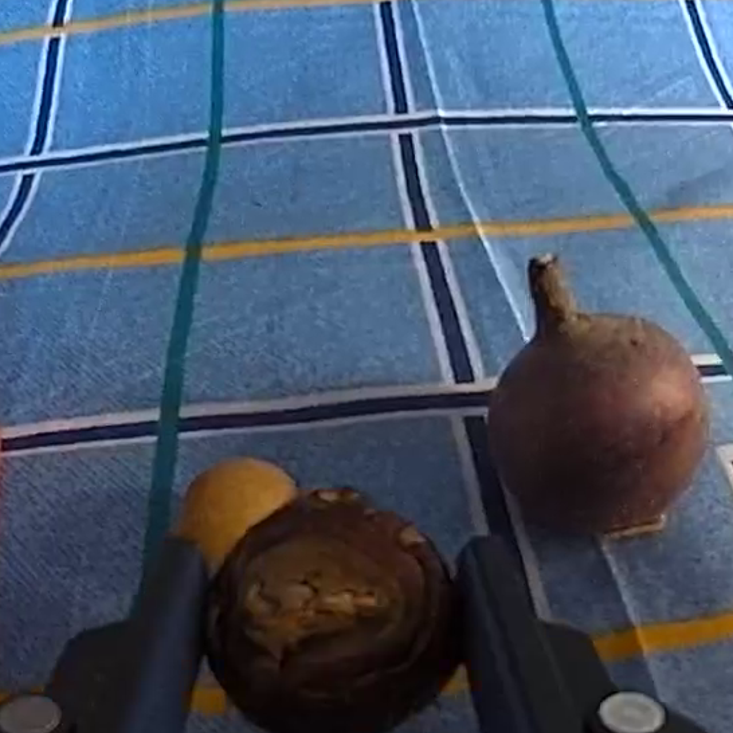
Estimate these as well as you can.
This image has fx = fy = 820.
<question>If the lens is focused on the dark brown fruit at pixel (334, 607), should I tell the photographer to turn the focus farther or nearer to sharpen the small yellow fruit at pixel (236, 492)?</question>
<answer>Farther</answer>
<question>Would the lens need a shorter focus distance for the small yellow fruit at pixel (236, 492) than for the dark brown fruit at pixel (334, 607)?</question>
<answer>No</answer>
